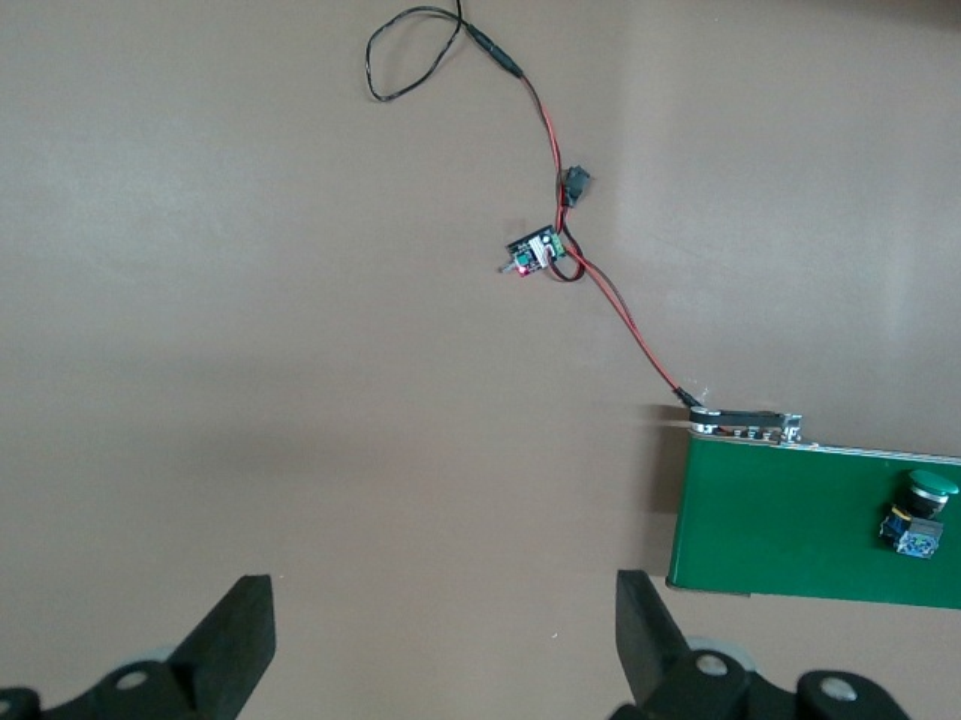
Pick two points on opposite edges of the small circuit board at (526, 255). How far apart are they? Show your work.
Real size ≈ 6.4 cm
Opposite edges: (501, 268), (559, 239)
Size in pixels = sqrt((559 - 501)^2 + (268 - 239)^2) = 65 px
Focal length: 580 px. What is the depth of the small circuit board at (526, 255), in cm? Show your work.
Depth = focal length * real size / size in pixels = 580 * 6.4 / 65 = 57.1 cm
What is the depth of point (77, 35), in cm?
54.7
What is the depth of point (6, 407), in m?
0.591
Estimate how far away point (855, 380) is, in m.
0.614
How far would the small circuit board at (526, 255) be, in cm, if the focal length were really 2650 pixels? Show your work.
Depth = focal length * real size / size in pixels = 2650 * 6.4 / 65 = 260.9 cm
